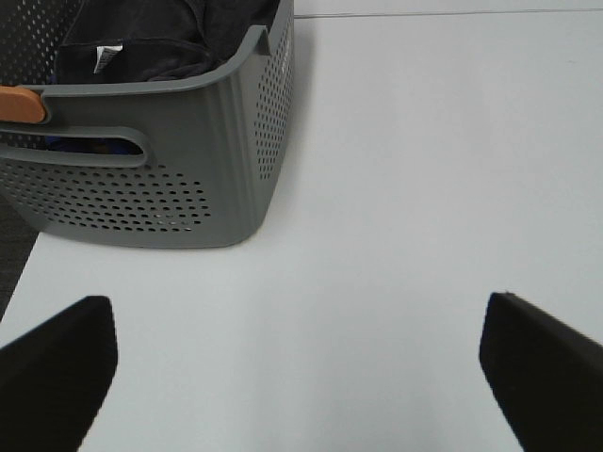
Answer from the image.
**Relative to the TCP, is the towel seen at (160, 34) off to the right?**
no

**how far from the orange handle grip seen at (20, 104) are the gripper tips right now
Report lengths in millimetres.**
I'd put it at 244 mm.

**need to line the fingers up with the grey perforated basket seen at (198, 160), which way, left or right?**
Pretty sure it's left.

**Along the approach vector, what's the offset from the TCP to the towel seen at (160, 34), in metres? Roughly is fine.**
The towel seen at (160, 34) is 0.42 m ahead.

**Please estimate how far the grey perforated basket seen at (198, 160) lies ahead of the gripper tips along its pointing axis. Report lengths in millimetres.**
Still 218 mm.

